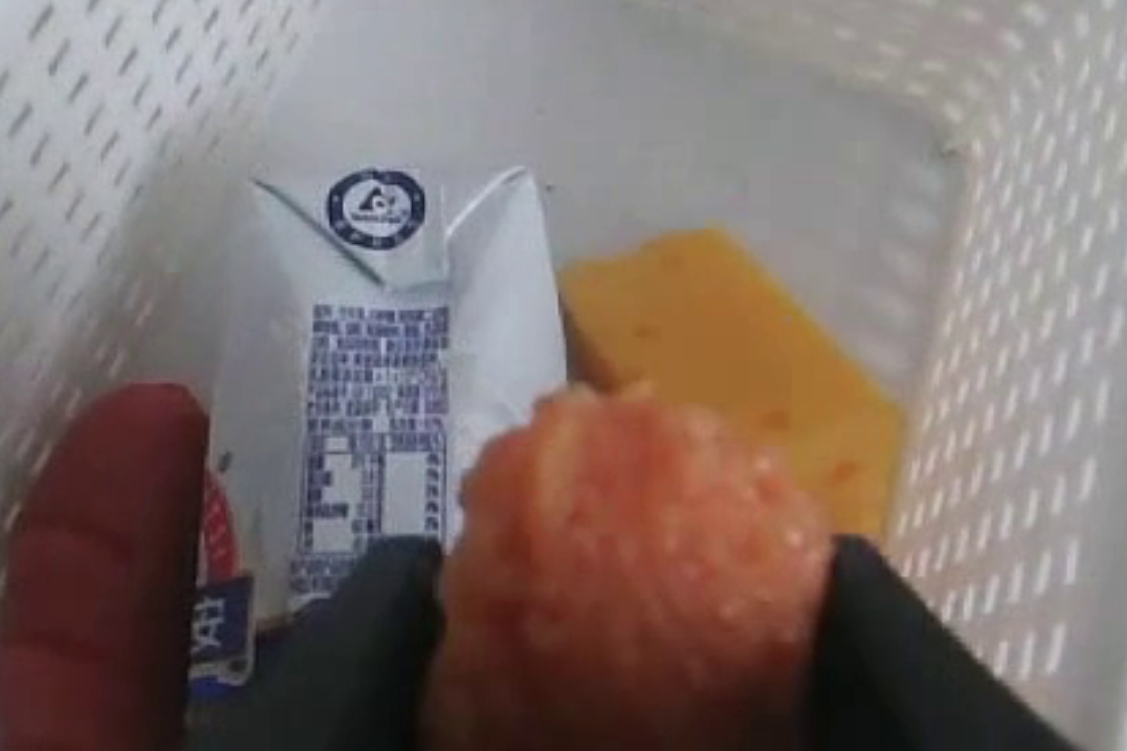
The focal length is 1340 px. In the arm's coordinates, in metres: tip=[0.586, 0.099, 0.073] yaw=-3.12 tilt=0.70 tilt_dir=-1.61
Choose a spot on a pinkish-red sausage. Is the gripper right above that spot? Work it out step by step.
Pinkish-red sausage: pixel (619, 591)
Where the gripper would land: (629, 640)
Gap right in the image ≈ -0.003 m
Gap up in the image ≈ 0.001 m
Image right, in the arm's axes = (cos(yaw), sin(yaw)) = (cos(-3.12), sin(-3.12)) = (-1.000, -0.022)
Image up, in the arm's axes = (-sin(yaw), cos(yaw)) = (0.022, -1.000)
Move = gap right · image right + gap up · image up = -0.003 · (-1.000, -0.022) + 0.001 · (0.022, -1.000) = (0.003, -0.001) m
New position = tip + move = (0.586, 0.099) + (0.003, -0.001) = (0.589, 0.098) m
Length of the move = √(0.003² + (-0.001)²) = 0.003 m
Lined up (within 0.02 m)? 0.003 < 0.02, so yes
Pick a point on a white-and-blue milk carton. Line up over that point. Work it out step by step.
White-and-blue milk carton: pixel (377, 371)
Where the gripper would land: (629, 640)
Gap right in the image ≈ -0.029 m
Gap up in the image ≈ 0.038 m
Image right, in the arm's axes = (cos(yaw), sin(yaw)) = (cos(-3.12), sin(-3.12)) = (-1.000, -0.022)
Image up, in the arm's axes = (-sin(yaw), cos(yaw)) = (0.022, -1.000)
Move = gap right · image right + gap up · image up = -0.029 · (-1.000, -0.022) + 0.038 · (0.022, -1.000) = (0.030, -0.037) m
New position = tip + move = (0.586, 0.099) + (0.030, -0.037) = (0.616, 0.062) m
Length of the move = √(0.030² + (-0.037)²) = 0.048 m
Lined up before moving (within 0.02 m)? 0.048 ≥ 0.02, so no
